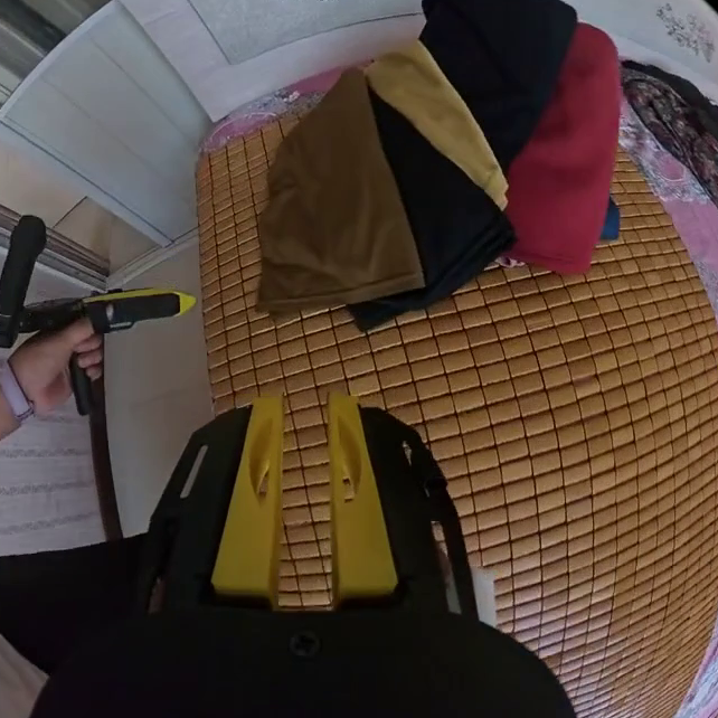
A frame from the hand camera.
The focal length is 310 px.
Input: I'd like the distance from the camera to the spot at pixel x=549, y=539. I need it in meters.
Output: 0.31
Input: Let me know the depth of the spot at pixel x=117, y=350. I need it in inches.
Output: 43
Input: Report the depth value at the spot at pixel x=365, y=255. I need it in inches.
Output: 14
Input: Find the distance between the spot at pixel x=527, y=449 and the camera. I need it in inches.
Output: 13
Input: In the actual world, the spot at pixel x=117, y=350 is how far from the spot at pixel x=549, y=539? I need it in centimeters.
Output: 151
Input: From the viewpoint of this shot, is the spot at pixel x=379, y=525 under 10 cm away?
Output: yes
